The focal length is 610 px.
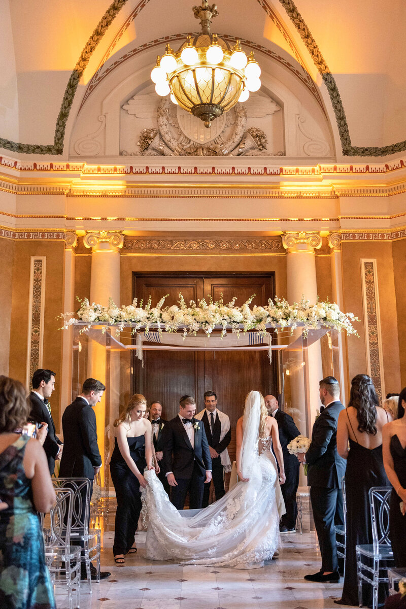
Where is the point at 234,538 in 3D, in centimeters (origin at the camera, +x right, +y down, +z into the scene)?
(33, 246, 640)

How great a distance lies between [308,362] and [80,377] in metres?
2.87

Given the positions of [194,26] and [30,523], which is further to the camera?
[194,26]

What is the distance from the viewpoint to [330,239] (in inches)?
419

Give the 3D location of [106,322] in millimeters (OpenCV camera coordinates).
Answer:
(-1208, 219, 7621)

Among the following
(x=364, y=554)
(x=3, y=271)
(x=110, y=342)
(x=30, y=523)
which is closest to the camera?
(x=30, y=523)

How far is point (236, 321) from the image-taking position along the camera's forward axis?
7.70 metres

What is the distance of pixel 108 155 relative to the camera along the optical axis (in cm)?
1073

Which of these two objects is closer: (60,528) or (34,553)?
(34,553)

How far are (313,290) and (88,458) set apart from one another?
18.8 feet

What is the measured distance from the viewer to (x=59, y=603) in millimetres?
5133

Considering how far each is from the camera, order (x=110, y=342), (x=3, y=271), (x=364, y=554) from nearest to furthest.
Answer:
(x=364, y=554) < (x=110, y=342) < (x=3, y=271)

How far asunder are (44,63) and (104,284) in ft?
12.7

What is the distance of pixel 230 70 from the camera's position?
679cm

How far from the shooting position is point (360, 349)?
33.3 feet

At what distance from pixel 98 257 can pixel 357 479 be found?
264 inches

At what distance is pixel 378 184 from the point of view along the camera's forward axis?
10648 millimetres

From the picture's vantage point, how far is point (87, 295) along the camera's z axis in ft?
34.6

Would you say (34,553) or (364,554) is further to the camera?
(364,554)

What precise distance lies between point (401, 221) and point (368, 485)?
6627 mm

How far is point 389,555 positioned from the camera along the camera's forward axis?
453cm

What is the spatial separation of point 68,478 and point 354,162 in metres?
7.71

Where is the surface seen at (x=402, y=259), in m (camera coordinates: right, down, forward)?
(3.40, -0.77, 10.37)
